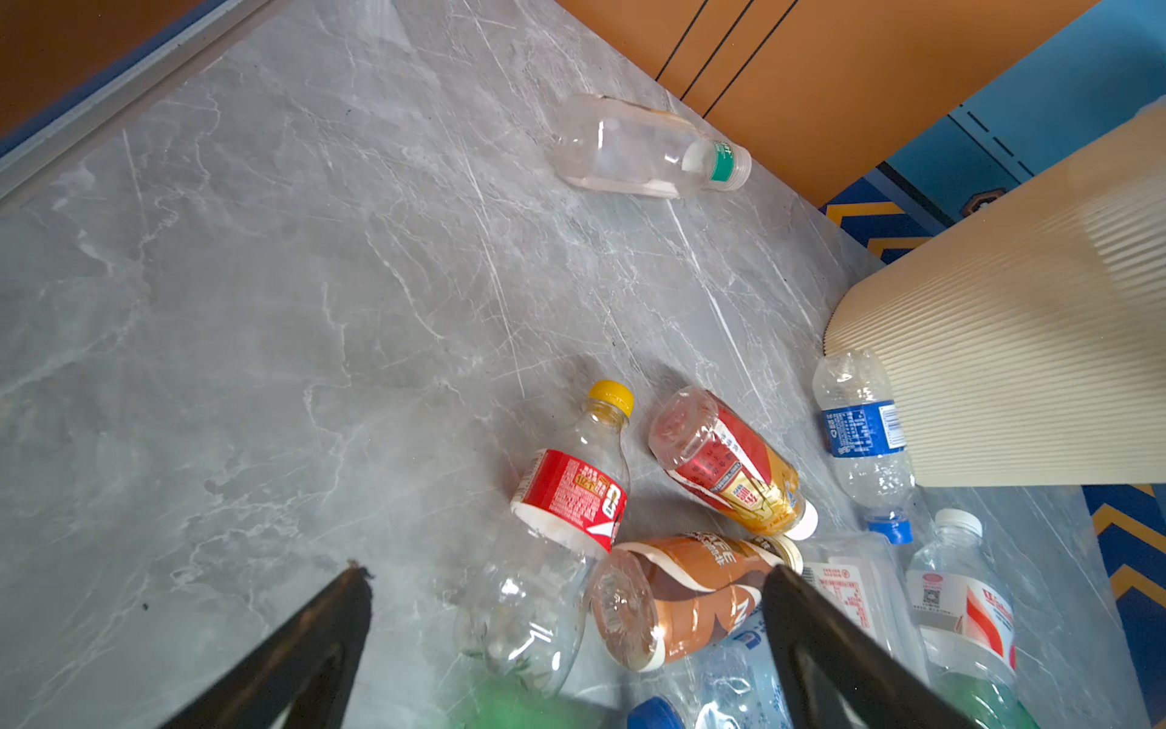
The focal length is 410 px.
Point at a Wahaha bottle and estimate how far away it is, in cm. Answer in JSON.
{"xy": [524, 609], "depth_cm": 18.9}
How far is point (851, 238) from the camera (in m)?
0.555
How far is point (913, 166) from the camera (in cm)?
48.8
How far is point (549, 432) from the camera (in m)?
0.283
